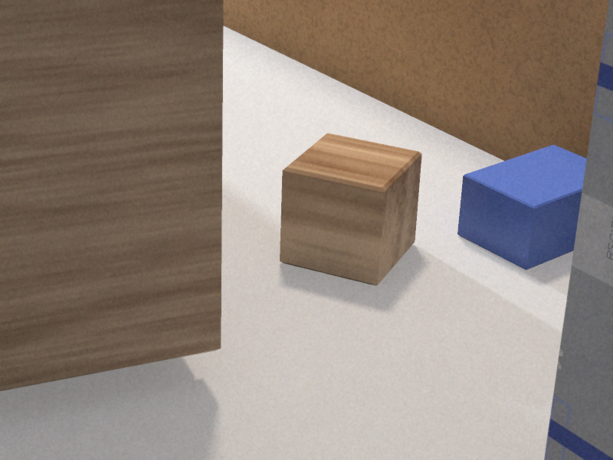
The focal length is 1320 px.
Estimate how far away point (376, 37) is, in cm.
50.0
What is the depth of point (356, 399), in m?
0.323
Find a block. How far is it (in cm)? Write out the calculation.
Location: (349, 208)
Opposite edges: (334, 275), (362, 139)
Size in pixels = √((362 - 334)² + (275 - 139)²) = 139 px
Actual size ≈ 4.2 cm
Distance = focal length × actual size / size in pixels = 1320 × 4.2 / 139 = 39.9 cm
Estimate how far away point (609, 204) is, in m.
0.249
